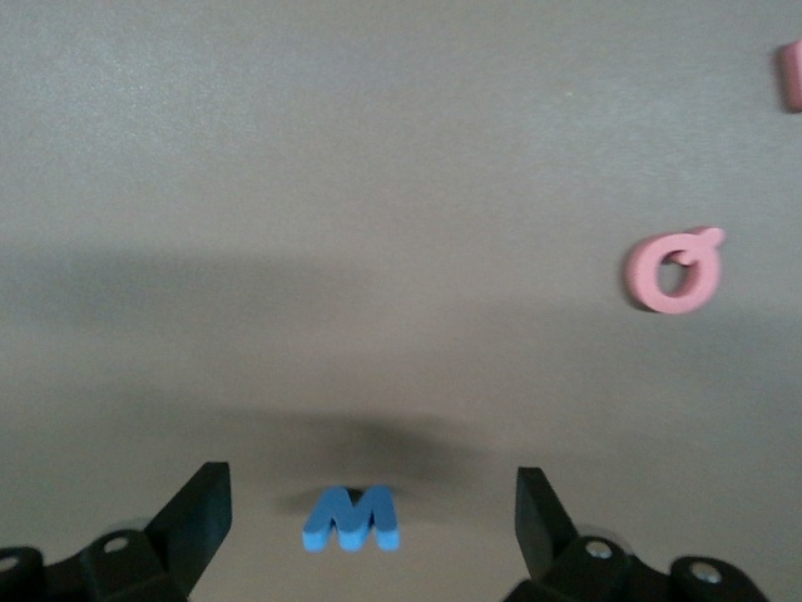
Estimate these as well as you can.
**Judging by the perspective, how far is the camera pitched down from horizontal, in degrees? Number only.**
79

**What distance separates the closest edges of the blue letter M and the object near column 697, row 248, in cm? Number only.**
12.8

